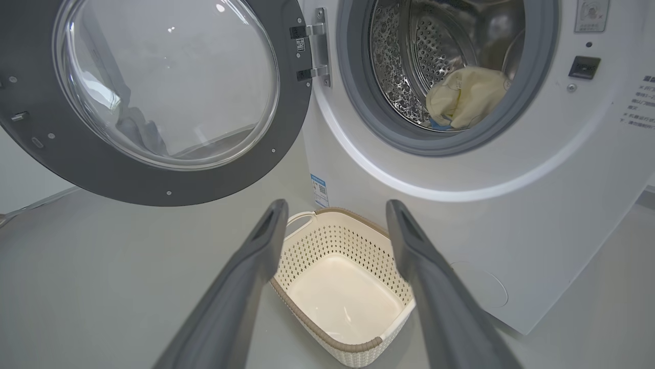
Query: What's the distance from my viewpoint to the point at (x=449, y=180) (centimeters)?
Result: 41.1 cm
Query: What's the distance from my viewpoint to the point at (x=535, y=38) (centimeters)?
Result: 25.3 cm
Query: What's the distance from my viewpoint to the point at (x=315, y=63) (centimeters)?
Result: 47.6 cm
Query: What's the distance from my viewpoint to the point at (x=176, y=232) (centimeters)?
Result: 75.5 cm
